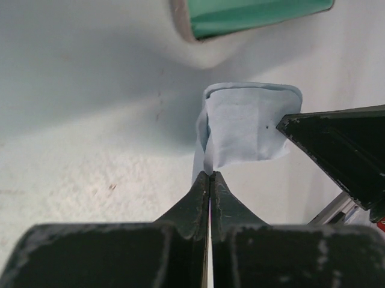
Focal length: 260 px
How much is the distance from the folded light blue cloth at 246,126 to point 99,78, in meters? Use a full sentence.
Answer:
The segment joining the folded light blue cloth at 246,126 and point 99,78 has a length of 0.097 meters.
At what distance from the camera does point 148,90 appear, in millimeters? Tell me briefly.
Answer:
In camera coordinates, point 148,90 has a depth of 172 millimeters.
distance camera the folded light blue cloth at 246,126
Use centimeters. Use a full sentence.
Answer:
In camera coordinates, the folded light blue cloth at 246,126 has a depth of 17.7 centimeters.
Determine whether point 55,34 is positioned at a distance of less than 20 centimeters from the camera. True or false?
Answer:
true
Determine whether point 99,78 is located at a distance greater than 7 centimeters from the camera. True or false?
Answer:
true
